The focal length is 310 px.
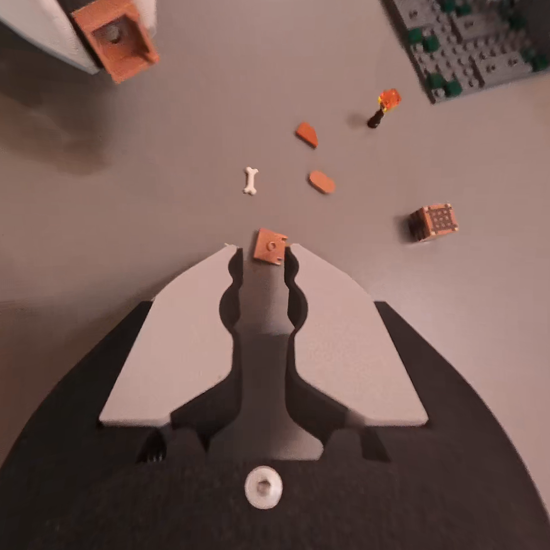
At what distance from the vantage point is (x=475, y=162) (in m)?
0.189

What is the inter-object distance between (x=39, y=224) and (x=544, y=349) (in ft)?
0.900

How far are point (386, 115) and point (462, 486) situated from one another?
0.189 m

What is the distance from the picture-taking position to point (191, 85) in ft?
0.568

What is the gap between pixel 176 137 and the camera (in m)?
0.168

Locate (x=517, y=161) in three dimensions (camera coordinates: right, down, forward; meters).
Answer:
(0.146, -0.070, 0.193)

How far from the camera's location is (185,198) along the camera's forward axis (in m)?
0.163

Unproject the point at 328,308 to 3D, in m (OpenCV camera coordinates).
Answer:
(0.015, 0.010, 0.093)

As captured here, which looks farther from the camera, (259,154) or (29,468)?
(259,154)

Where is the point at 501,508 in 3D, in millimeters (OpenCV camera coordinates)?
(37, 38, 53)

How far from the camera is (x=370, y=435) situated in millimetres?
64

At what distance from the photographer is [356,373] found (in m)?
0.074

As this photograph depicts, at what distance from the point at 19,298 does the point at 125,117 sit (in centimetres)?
10.8

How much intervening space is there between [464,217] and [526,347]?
7.8cm

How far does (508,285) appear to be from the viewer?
7.08 inches

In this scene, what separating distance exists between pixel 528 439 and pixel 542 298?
7.6 cm

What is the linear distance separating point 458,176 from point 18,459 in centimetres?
22.2

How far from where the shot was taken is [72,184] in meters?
0.156

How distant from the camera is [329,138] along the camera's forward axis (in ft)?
0.589
